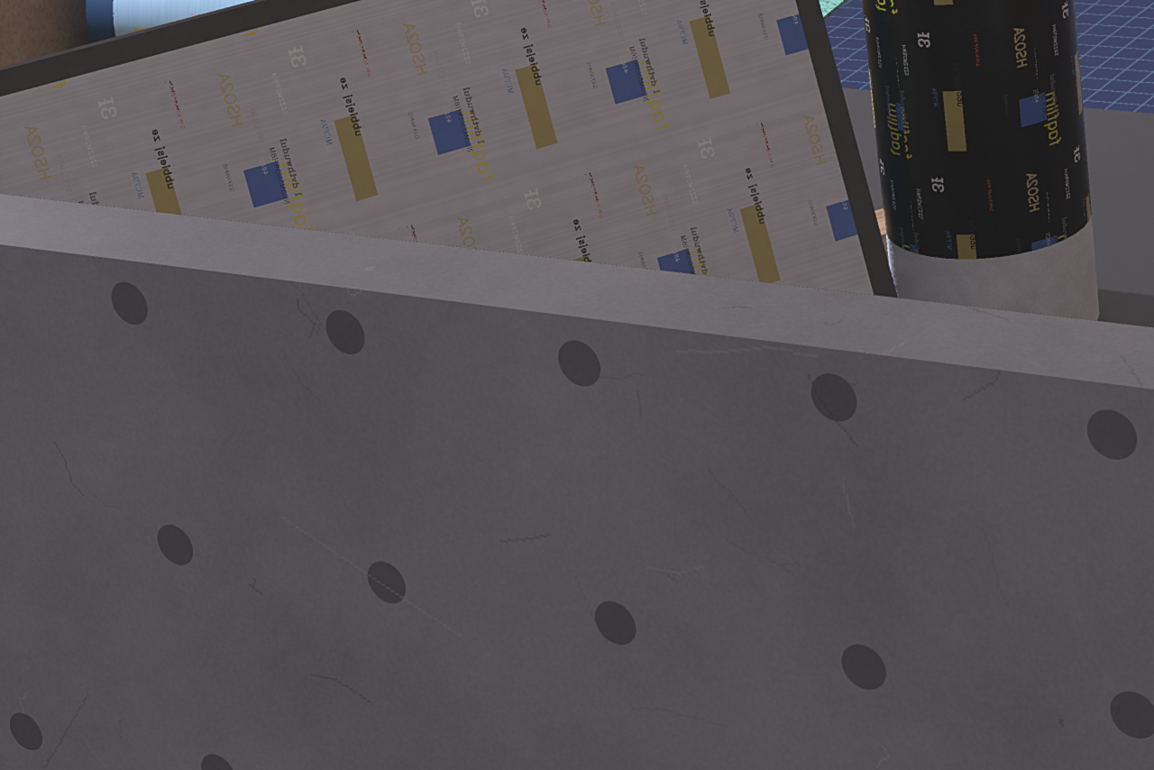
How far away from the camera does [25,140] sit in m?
1.189

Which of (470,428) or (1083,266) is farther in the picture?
(1083,266)

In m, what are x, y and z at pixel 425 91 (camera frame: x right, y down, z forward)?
(-0.050, -0.097, 1.240)

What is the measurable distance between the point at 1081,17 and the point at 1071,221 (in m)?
3.096

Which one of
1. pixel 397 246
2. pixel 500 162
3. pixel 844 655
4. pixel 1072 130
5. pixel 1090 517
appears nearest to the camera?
pixel 1090 517

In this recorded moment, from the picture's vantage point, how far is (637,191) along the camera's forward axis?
49.96 inches

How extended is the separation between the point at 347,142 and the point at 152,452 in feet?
1.960

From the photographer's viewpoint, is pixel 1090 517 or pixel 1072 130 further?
pixel 1072 130

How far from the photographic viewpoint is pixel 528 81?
1.254 metres

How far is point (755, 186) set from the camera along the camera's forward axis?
1285mm

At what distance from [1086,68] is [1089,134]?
2.701 m

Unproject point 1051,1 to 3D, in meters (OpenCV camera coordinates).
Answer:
(0.168, -0.136, 1.325)

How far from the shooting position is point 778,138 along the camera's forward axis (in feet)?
4.229

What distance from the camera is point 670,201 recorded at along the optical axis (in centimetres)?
127.3

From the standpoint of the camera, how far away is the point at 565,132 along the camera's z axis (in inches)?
49.57

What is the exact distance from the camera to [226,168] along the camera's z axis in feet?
3.984

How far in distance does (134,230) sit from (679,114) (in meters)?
0.651

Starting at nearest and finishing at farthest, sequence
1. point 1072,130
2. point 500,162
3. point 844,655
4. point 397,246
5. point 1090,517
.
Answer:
point 1090,517
point 844,655
point 397,246
point 500,162
point 1072,130

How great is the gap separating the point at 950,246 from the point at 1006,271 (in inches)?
0.87

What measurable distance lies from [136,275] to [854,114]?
40.57 inches

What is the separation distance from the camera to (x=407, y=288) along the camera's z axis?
59.6 centimetres

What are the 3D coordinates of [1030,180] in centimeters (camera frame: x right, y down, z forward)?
(16.2, -7.3, 134.1)

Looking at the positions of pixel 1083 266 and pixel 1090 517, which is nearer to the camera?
pixel 1090 517
